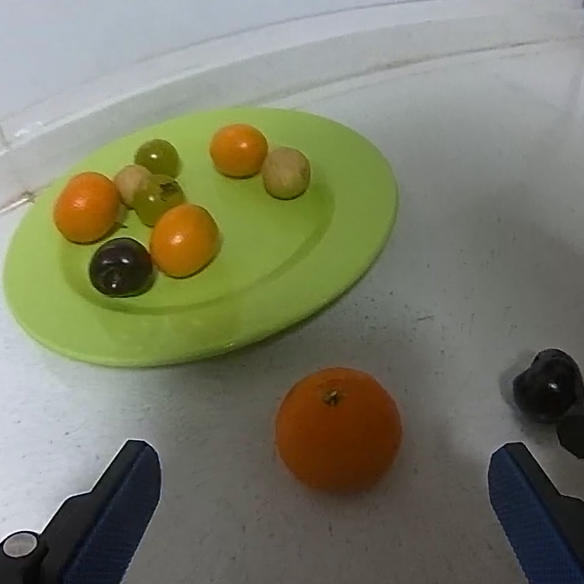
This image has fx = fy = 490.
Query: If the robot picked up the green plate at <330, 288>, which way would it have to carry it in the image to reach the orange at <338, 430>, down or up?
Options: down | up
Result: down
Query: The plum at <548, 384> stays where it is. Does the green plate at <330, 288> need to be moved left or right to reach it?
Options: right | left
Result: right
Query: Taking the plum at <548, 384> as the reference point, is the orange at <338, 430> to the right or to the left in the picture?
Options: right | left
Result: left
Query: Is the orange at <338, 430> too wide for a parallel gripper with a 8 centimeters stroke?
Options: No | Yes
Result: No
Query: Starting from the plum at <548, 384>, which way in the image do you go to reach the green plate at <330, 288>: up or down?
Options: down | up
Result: up
